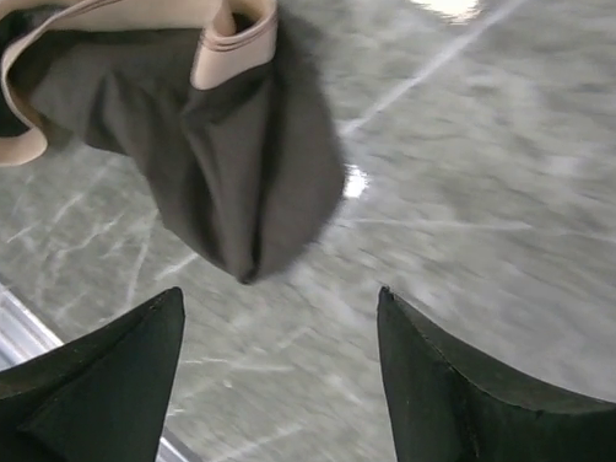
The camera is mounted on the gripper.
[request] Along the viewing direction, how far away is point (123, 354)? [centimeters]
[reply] 9.6cm
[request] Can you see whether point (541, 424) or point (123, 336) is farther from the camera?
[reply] point (123, 336)
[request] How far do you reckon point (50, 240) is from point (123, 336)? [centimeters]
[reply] 29.7cm
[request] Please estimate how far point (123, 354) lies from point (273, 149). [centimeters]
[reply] 17.2cm
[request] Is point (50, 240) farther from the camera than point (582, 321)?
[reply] yes
